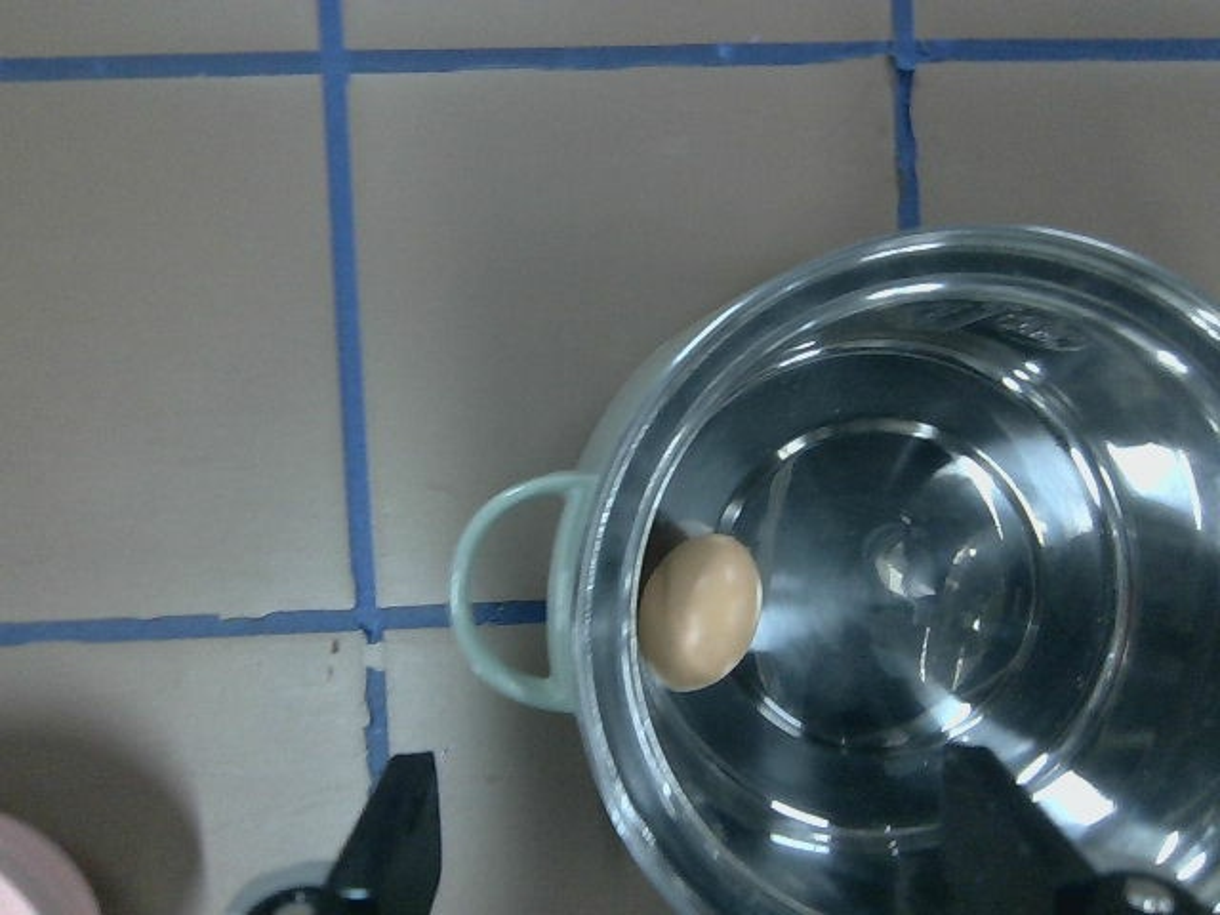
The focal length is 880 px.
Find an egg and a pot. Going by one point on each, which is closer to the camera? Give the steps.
Egg: pixel (700, 601), depth ≈ 30.8 cm
Pot: pixel (950, 429), depth ≈ 35.3 cm
Compare the depths: 30.8 < 35.3
Closer: egg
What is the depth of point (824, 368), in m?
0.342
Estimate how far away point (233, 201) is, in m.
0.372
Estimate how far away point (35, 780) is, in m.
0.374
